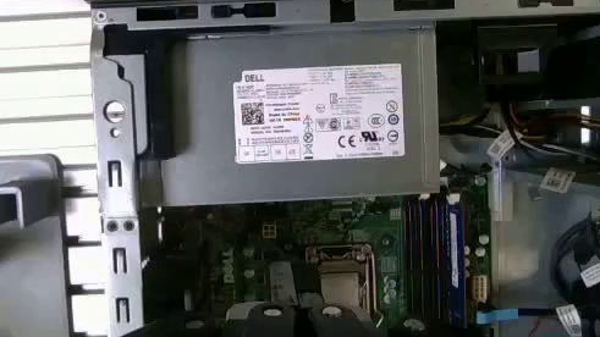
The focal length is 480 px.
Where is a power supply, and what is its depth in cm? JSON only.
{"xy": [291, 112], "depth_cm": 22.2}
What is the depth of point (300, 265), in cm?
15.8
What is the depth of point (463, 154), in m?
0.378
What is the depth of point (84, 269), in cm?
38.3
